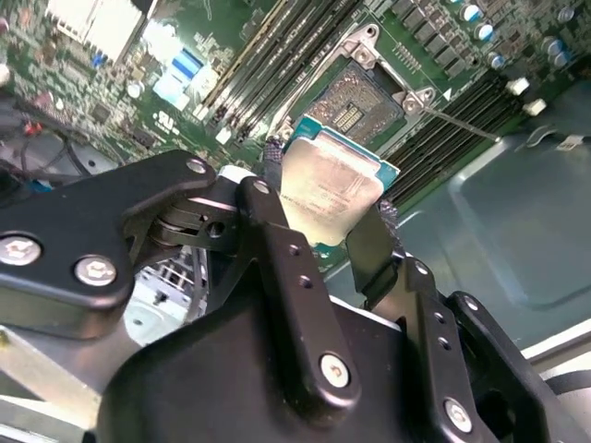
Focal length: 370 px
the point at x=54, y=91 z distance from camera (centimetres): 25
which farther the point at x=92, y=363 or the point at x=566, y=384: point at x=566, y=384
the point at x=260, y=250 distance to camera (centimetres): 9
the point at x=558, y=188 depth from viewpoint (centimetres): 20
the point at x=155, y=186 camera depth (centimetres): 9
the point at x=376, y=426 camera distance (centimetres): 7
